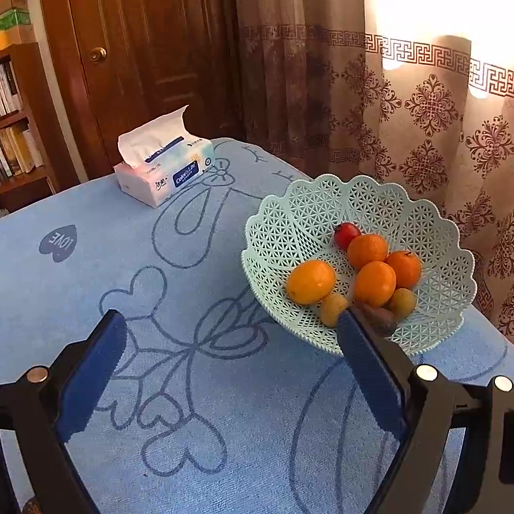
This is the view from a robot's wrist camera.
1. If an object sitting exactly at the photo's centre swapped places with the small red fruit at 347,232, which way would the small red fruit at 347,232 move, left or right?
left
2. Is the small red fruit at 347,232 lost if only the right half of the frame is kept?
no
